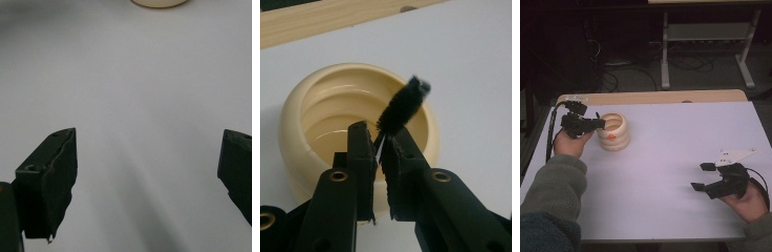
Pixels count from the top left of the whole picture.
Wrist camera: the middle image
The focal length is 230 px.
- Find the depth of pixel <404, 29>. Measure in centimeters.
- Its depth is about 35.8 cm.
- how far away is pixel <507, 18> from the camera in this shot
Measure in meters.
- Maybe 0.463 m.
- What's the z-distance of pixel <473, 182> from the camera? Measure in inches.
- Roughly 10.1 in.
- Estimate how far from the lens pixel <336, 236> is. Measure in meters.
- Close to 0.049 m.
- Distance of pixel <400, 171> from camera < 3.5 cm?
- No.
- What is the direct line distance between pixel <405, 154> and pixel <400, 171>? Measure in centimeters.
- I'd say 0.7 cm.
